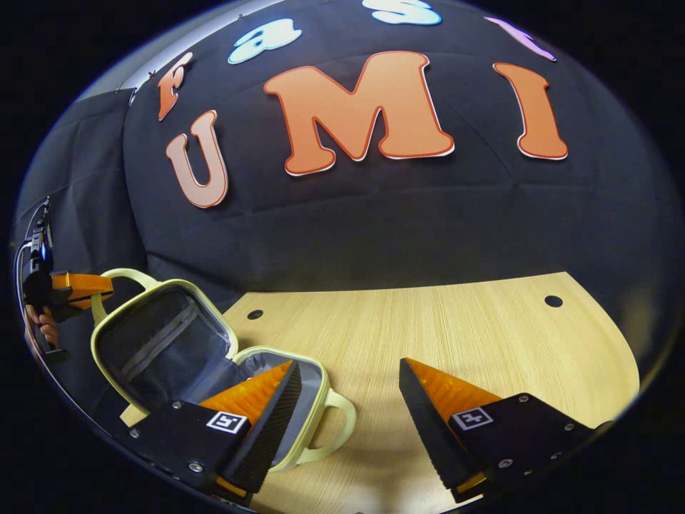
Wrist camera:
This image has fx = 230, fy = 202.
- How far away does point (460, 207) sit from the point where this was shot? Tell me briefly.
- About 17.7 inches from the camera.
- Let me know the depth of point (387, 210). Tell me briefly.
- Looks like 19.7 inches.
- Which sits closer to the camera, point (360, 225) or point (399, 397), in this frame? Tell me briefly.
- Should be point (399, 397).
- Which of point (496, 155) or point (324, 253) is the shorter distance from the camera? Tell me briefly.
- Point (496, 155) is closer.
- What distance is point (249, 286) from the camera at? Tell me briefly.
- 29.7 inches or so.
